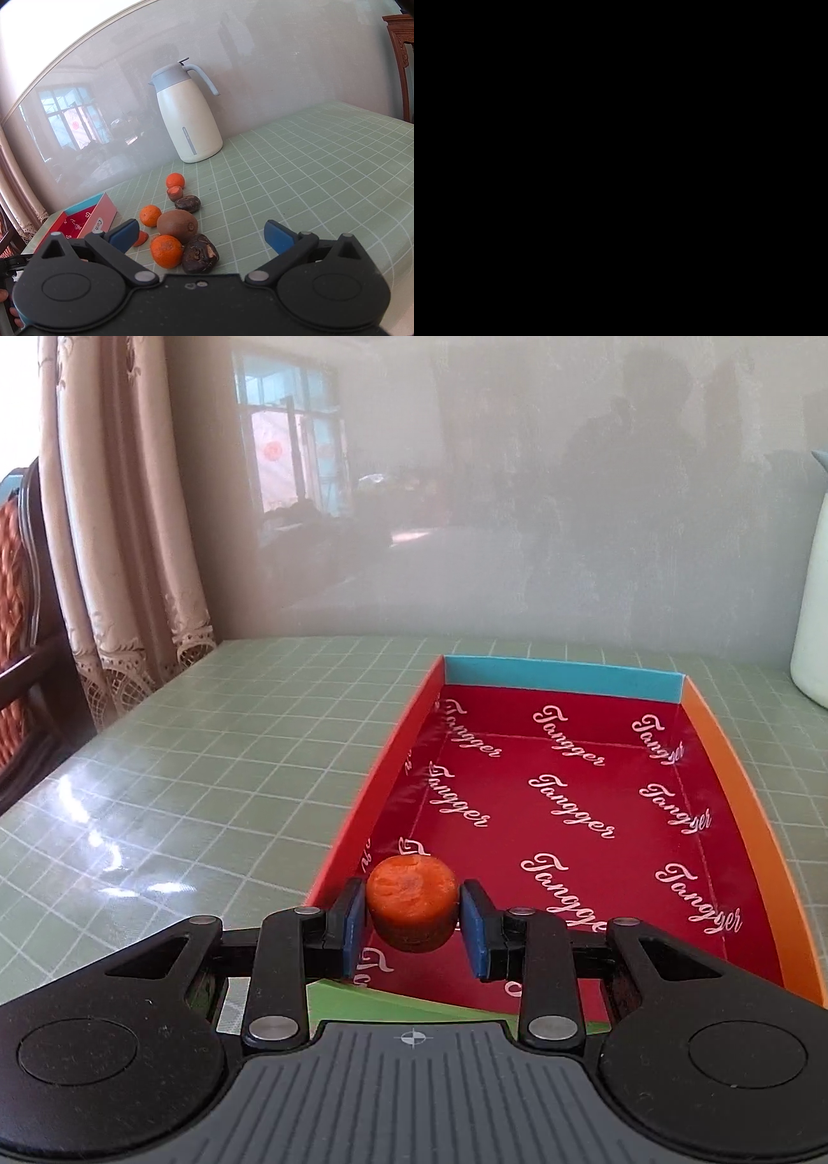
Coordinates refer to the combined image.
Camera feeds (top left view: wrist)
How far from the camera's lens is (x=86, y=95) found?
0.526 metres

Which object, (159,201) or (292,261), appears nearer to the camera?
(292,261)

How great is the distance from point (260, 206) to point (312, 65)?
1.848ft

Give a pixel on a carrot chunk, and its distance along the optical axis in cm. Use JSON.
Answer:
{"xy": [175, 193], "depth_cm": 35.2}

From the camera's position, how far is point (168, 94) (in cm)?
43.9

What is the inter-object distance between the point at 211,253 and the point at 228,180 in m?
0.189

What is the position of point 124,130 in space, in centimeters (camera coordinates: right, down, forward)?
(-25.7, -14.8, 58.5)

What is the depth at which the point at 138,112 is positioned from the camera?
563mm

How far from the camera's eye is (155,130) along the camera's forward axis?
59.0cm

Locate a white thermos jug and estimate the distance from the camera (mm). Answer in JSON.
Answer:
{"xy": [190, 121], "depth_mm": 457}

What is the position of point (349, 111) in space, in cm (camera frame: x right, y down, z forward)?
(42.4, -18.6, 41.4)

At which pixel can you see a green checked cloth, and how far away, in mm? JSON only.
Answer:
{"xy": [310, 168], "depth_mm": 284}

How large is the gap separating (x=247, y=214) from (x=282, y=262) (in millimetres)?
201

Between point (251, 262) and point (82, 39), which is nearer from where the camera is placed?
point (251, 262)

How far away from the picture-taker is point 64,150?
0.599m

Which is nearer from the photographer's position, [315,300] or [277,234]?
[315,300]

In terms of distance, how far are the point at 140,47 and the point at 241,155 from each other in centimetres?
45.0

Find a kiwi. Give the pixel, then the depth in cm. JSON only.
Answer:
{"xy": [178, 226], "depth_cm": 23.7}

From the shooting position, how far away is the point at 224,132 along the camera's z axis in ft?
1.934

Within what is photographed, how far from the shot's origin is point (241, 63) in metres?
0.506

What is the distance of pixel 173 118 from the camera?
463mm
